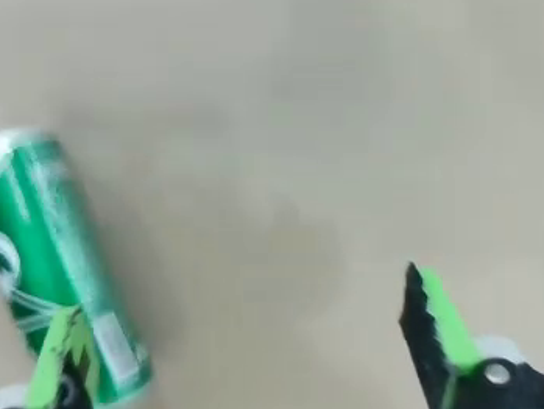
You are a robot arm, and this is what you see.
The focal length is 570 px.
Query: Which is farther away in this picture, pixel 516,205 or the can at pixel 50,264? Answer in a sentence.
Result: The farther one is pixel 516,205.
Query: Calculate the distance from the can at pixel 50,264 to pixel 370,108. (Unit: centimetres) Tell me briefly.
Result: About 18.2 cm apart.
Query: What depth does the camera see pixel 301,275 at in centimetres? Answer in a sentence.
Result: Pixel 301,275 sits about 29.3 cm away.
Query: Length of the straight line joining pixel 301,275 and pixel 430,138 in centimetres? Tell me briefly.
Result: 10.4 cm
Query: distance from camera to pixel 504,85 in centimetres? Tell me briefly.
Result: Roughly 31.1 cm from the viewpoint.
